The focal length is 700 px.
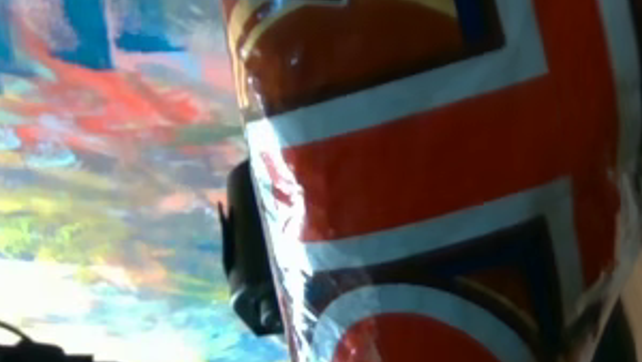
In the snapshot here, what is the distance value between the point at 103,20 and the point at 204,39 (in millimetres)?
127

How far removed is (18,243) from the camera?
1.34 metres

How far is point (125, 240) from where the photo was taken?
1.36 metres

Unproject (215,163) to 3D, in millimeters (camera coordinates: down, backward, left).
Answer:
(-26, -1201, 172)

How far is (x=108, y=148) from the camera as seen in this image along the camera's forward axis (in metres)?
1.16

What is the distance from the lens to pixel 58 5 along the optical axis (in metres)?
0.94

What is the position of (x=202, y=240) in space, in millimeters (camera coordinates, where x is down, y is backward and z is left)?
(118, -1376, 224)

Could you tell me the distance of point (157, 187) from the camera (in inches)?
48.79

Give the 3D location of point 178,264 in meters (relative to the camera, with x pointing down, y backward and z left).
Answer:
(0.170, -1.433, 0.280)

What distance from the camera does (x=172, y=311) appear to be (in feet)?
5.17

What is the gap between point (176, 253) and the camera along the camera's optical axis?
1404 mm

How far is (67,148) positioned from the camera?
1.15m

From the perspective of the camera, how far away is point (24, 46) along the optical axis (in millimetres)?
994
